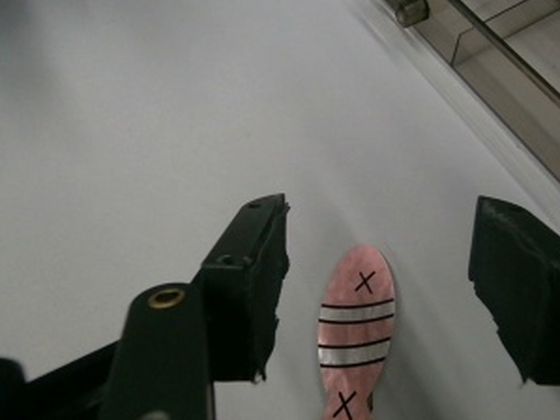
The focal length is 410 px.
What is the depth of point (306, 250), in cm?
14.1
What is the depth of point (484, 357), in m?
0.124
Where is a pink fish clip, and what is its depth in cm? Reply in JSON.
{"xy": [356, 310], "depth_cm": 12.6}
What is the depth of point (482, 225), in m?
0.089
